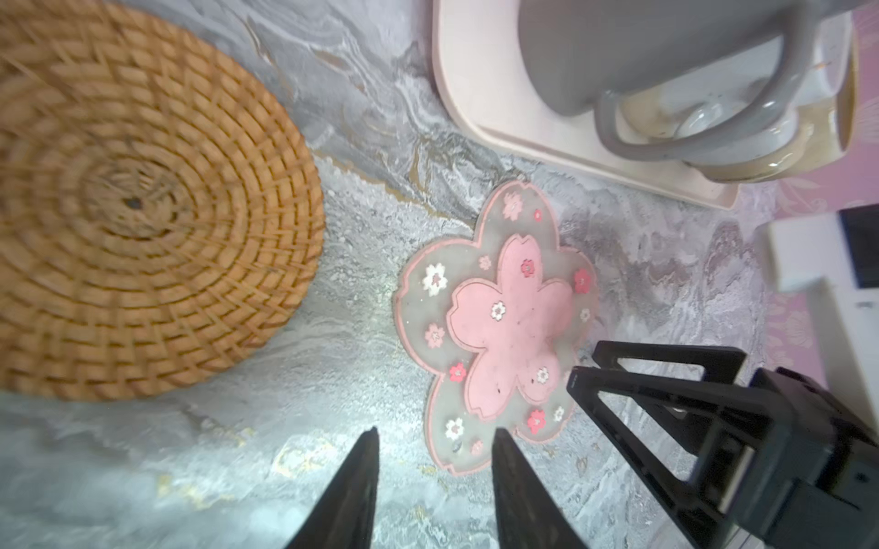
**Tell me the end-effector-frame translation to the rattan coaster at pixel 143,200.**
8.8 cm left, 6.3 cm up and 3.2 cm forward

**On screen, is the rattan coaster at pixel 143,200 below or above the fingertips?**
above

